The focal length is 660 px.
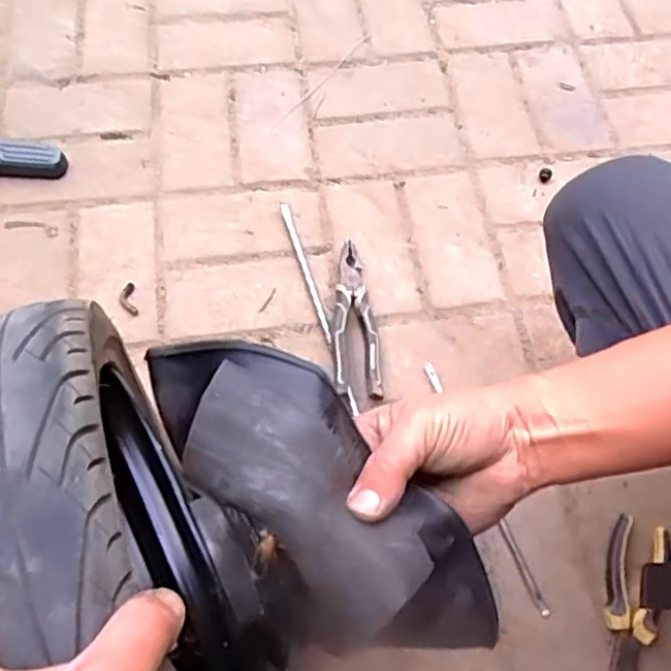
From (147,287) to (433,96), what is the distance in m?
0.462

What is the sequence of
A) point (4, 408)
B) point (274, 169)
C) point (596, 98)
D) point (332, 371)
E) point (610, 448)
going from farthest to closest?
point (596, 98), point (274, 169), point (332, 371), point (610, 448), point (4, 408)

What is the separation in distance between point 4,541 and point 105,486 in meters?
0.044

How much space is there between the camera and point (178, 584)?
331 millimetres

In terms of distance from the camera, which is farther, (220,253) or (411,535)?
(220,253)

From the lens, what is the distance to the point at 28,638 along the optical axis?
0.242m

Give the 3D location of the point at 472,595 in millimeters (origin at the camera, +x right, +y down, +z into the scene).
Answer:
(69, 131, 334)

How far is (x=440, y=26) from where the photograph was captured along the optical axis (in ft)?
3.063

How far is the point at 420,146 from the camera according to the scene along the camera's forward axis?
85.5 centimetres

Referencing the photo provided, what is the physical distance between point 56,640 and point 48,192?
0.666m

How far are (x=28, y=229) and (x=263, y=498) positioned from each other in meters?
0.613

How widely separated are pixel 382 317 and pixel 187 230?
0.255 m

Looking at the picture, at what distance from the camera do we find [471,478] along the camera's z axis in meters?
0.336

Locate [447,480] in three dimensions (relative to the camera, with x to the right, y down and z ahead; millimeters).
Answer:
(57, 74, 339)

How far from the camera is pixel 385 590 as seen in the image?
0.963ft

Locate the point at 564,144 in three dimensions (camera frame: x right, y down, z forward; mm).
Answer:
(302, -253, 865)

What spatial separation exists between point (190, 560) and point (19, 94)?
74.3 centimetres

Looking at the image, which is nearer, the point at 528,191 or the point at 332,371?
the point at 332,371

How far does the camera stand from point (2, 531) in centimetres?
25.6

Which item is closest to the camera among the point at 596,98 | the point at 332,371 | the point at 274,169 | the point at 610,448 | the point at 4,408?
the point at 4,408

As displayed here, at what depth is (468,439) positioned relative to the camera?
0.330 metres

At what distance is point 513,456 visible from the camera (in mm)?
338

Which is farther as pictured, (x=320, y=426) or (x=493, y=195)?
(x=493, y=195)
